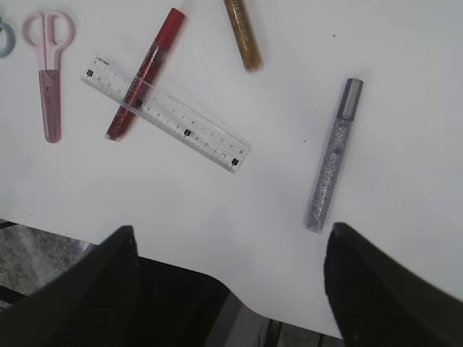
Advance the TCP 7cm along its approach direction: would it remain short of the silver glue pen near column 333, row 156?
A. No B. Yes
B
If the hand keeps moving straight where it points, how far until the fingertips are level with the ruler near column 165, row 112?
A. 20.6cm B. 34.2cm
A
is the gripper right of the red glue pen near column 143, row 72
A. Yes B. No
A
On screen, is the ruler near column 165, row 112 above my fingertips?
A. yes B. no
A
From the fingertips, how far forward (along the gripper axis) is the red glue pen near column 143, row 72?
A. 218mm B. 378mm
A
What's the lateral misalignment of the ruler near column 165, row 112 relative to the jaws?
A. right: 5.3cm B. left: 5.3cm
B
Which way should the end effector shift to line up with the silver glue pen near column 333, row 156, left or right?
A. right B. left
A
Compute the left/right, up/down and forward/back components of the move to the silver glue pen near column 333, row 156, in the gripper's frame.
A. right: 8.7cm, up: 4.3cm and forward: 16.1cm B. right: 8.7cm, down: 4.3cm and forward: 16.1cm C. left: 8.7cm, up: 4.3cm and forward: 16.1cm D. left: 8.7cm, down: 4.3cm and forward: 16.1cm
B
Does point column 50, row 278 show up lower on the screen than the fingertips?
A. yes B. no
A
